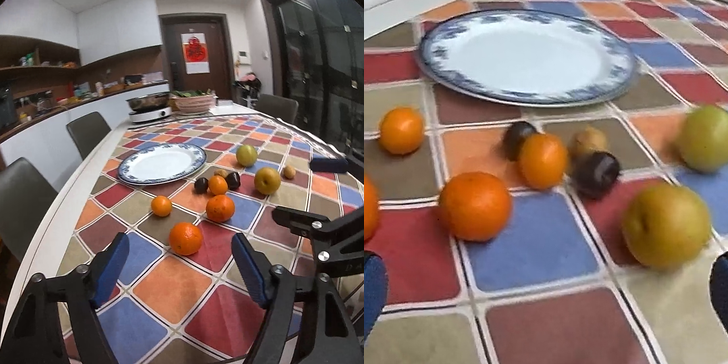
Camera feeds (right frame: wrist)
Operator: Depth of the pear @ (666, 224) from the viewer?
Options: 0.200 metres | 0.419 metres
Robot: 0.200 metres
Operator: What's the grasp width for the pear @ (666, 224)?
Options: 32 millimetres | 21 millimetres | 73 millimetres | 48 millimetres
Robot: 48 millimetres
